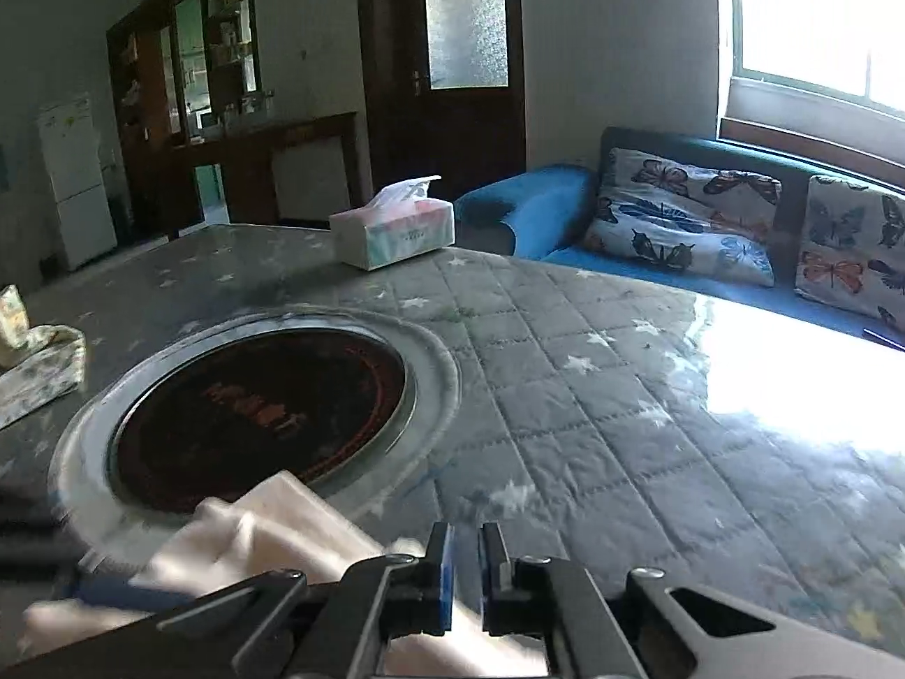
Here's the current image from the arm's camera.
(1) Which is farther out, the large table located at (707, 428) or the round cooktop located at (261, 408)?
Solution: the round cooktop
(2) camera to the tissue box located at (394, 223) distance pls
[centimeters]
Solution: 52.9 centimeters
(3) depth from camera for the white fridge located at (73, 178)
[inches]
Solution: 115.3 inches
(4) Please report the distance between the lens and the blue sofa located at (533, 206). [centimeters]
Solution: 133.6 centimeters
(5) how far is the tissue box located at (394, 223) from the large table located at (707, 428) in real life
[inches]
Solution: 15.2 inches
